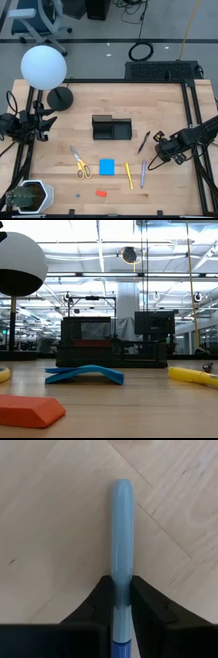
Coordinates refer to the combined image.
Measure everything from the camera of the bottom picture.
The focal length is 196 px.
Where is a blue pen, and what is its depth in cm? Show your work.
Position in the image: (121, 531)
Endpoints: (111, 568), (132, 568)
Span in pixels = 132 − 111 = 21 px
Physical span ≈ 1.1 cm
Depth = focal length × physical span ÷ span in pixels = 196 × 1.1 ÷ 21 = 10.3 cm
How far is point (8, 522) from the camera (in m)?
0.094
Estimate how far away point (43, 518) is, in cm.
9.5
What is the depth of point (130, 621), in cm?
10.8
